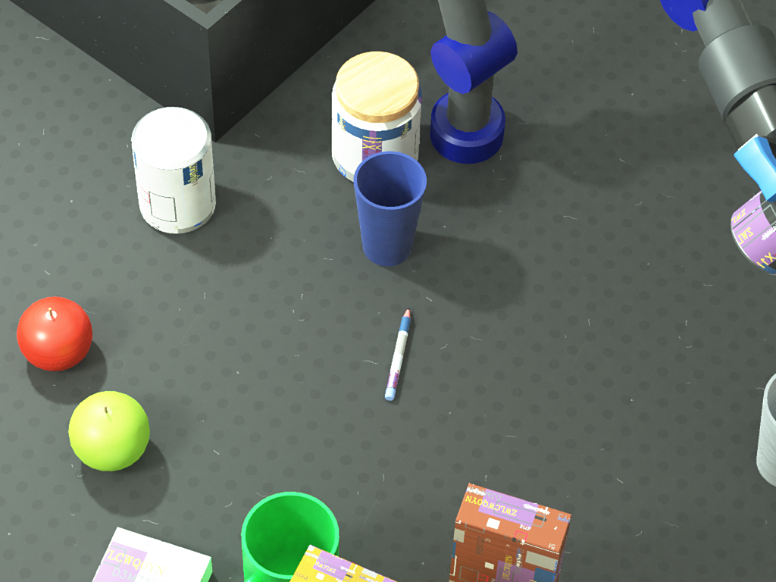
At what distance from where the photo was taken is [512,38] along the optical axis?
6.572ft

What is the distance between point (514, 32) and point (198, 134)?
40.0cm

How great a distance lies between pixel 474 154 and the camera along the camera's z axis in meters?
2.088

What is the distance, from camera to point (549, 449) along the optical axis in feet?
6.310

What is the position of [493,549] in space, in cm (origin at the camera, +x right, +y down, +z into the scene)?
(8.5, 20.9, 171.2)

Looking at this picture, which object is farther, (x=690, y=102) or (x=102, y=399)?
(x=690, y=102)

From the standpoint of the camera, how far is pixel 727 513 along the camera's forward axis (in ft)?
6.203

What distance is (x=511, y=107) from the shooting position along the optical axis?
7.038 feet

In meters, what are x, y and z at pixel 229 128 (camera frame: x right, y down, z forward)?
(-0.158, -0.162, 2.118)

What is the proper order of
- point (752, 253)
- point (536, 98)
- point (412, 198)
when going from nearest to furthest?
point (752, 253) < point (412, 198) < point (536, 98)

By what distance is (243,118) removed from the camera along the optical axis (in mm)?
2129

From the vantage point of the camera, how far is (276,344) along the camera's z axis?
6.493ft

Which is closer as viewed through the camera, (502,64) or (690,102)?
(502,64)

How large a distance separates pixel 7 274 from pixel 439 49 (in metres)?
0.462

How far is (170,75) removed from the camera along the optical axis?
2.080 m

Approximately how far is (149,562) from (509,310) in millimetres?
429

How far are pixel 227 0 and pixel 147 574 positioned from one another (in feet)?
1.798
